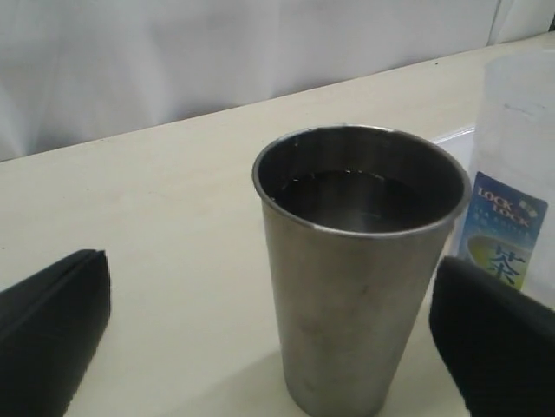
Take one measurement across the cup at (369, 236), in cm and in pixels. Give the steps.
Physical size ≈ 13.1 cm
Edges: (352, 126), (392, 379)
Size in pixels = √((392 − 352)² + (379 − 126)²) = 256 px
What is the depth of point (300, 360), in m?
0.212
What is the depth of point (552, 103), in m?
0.186
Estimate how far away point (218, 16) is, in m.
0.535
